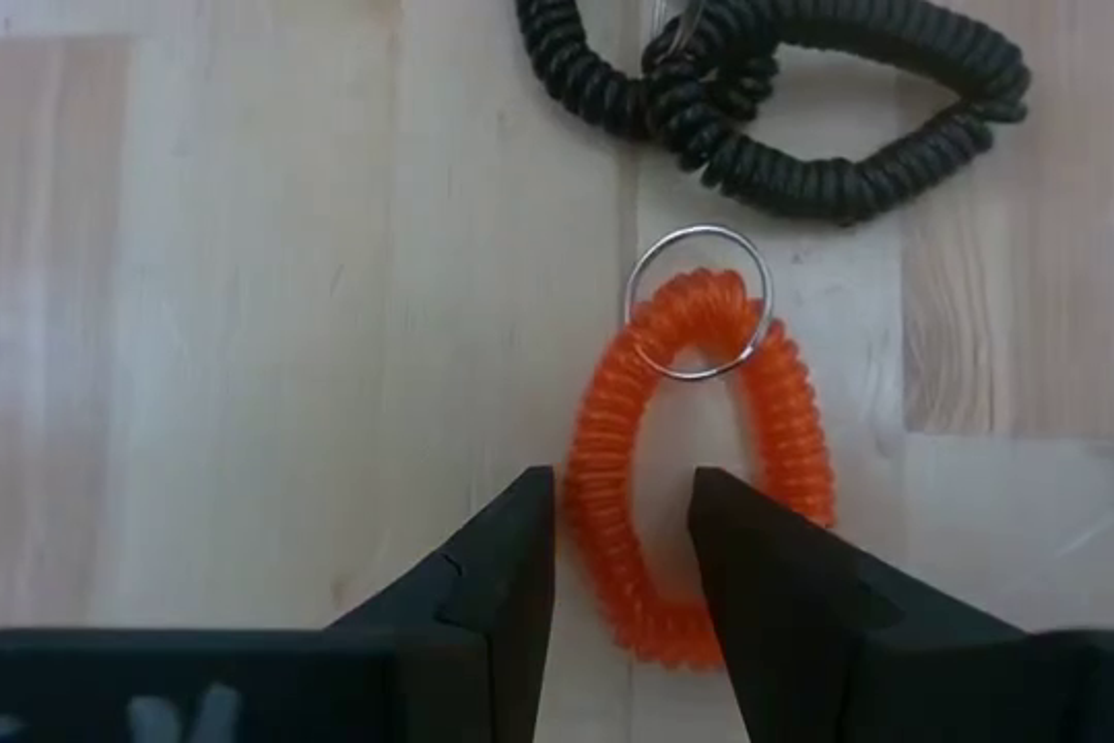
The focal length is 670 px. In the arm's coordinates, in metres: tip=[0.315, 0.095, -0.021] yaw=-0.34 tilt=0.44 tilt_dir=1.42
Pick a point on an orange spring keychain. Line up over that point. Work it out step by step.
Orange spring keychain: at (607, 455)
Where the gripper would land: (627, 490)
Gap right in the image: about -0.003 m
Gap up in the image: about 0.006 m
Image right, in the arm's axes = (cos(yaw), sin(yaw)) = (cos(-0.34), sin(-0.34)) = (0.943, -0.333)
Image up, in the arm's axes = (-sin(yaw), cos(yaw)) = (0.333, 0.943)
Move = gap right * image right + gap up * image up = -0.003 * (0.943, -0.333) + 0.006 * (0.333, 0.943) = (-0.001, 0.007) m
New position = tip + move = (0.315, 0.095) + (-0.001, 0.007) = (0.314, 0.102) m
Distance to move = sqrt((-0.001)^2 + 0.007^2) = 0.007 m
Already lined up (within 0.02 m)? 0.007 < 0.02, so yes
